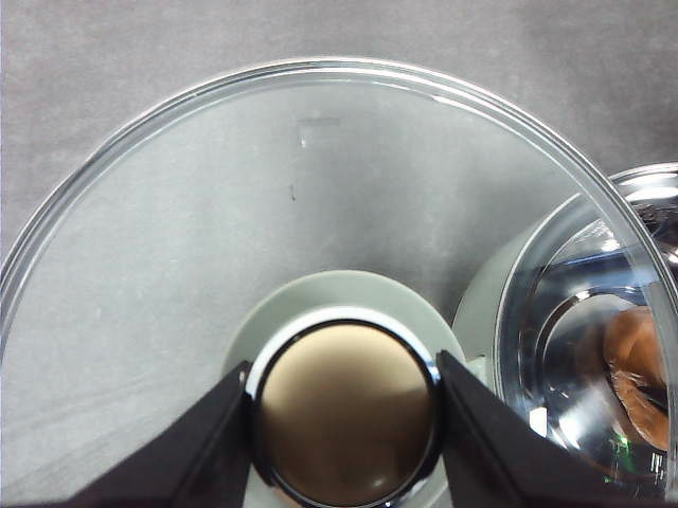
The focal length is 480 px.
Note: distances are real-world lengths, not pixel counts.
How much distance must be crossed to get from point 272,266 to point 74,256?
17.5 centimetres

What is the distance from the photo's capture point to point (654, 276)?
0.173 m

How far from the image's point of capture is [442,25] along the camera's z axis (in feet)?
1.580

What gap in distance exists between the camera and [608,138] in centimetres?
44.0

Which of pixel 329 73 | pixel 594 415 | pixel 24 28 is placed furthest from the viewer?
pixel 24 28

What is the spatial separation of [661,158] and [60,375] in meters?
0.549

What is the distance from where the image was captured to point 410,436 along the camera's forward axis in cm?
10.2

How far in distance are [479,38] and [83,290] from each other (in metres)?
0.435

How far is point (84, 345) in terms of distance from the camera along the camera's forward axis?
1.319 feet

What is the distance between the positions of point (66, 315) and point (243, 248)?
15.8 centimetres

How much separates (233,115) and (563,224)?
0.318 m

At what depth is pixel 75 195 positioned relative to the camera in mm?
165

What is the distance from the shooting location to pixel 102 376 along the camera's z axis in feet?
1.294

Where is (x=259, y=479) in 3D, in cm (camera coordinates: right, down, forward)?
(-2.3, 5.6, 11.8)

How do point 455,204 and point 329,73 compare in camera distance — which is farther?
point 455,204

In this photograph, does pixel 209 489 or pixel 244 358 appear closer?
pixel 209 489

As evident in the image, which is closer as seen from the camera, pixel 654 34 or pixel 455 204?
pixel 455 204

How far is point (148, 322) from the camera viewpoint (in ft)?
1.334

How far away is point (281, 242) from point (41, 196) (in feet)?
0.744

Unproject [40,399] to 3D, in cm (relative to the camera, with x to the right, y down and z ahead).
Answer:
(-25.2, 11.8, 39.0)

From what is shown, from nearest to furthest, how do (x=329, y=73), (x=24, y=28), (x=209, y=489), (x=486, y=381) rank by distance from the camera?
(x=209, y=489), (x=329, y=73), (x=486, y=381), (x=24, y=28)

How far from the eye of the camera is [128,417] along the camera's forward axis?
384 millimetres

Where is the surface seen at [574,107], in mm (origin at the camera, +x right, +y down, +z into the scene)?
(206, -136, 450)
